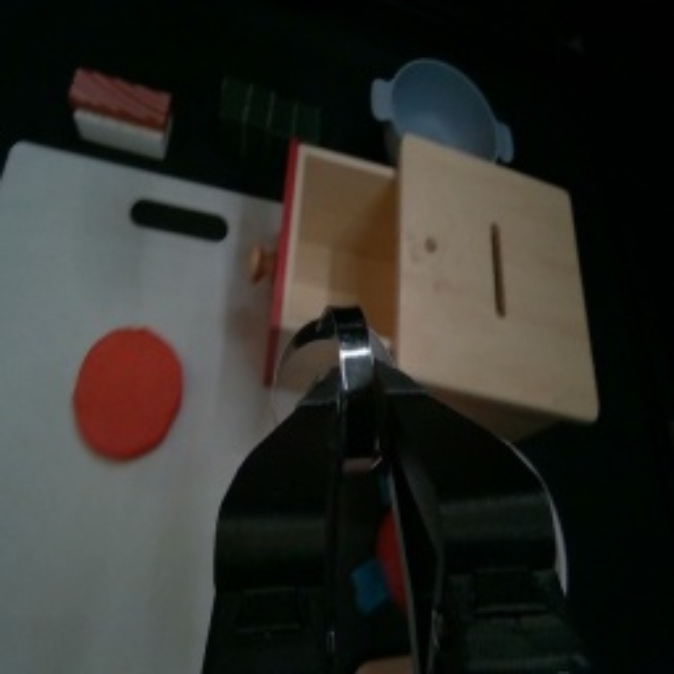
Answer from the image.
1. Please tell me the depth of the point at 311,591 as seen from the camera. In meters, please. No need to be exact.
0.07 meters.
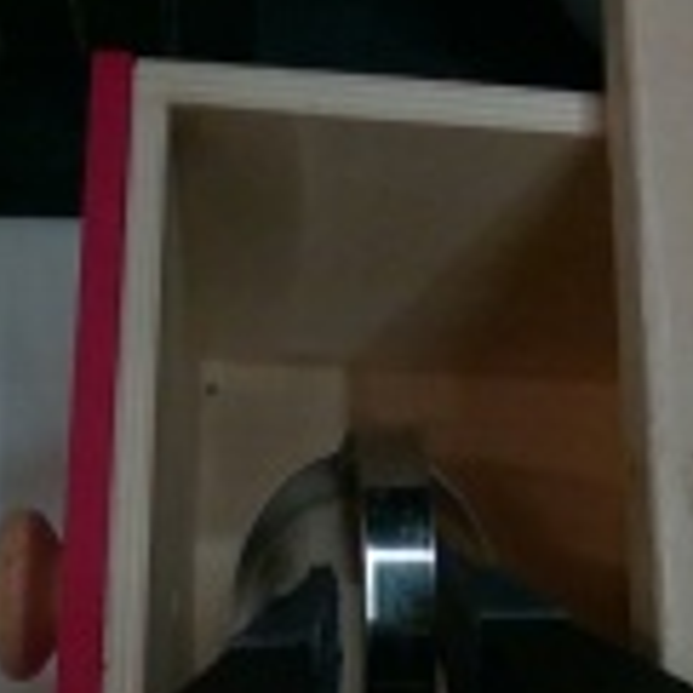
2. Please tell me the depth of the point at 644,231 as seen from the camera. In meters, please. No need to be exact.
0.13 meters.
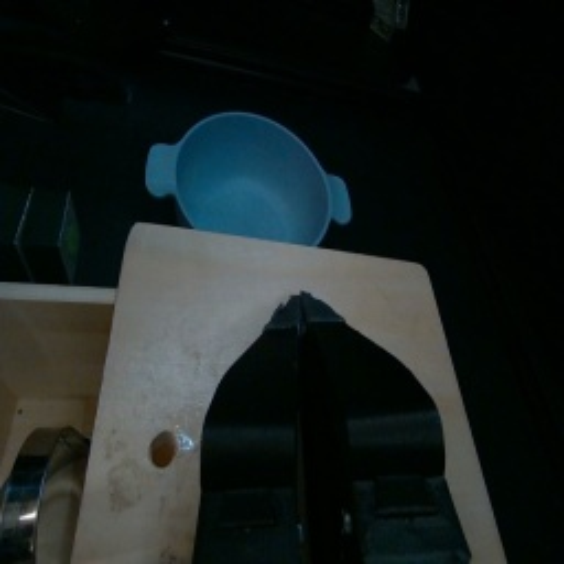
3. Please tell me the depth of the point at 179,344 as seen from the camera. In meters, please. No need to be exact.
0.12 meters.
